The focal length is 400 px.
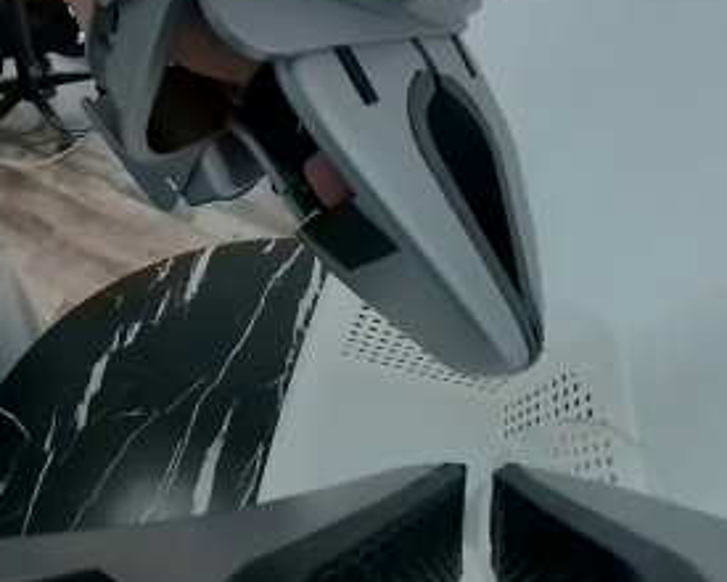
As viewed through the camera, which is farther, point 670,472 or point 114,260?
point 114,260

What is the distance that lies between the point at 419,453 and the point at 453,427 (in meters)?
0.053

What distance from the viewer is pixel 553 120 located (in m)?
0.938

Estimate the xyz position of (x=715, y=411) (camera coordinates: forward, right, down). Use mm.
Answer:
(377, 443, 168)

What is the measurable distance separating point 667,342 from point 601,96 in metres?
0.742

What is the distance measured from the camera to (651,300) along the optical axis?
56.6 centimetres

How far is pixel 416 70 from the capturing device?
0.376 feet

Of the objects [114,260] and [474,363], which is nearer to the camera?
[474,363]

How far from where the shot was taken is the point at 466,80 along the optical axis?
0.127 m

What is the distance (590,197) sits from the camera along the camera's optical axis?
2.740 ft

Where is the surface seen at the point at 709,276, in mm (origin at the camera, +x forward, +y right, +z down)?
(452, 513, -19)

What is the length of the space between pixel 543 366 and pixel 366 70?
377 millimetres

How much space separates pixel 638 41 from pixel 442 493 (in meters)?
1.329

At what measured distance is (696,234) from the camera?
503 millimetres

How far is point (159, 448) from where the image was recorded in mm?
387

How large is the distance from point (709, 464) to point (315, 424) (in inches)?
19.13

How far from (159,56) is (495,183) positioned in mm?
109

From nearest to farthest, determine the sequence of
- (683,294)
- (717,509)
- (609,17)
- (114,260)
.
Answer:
(717,509) → (683,294) → (609,17) → (114,260)

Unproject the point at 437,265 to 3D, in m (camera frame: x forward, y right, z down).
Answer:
(0.109, 0.020, -0.007)

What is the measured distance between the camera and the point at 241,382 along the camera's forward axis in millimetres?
439

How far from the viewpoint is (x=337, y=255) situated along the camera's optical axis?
0.392 feet

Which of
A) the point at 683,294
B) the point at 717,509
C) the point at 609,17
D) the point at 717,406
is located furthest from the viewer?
the point at 609,17

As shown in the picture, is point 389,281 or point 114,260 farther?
point 114,260
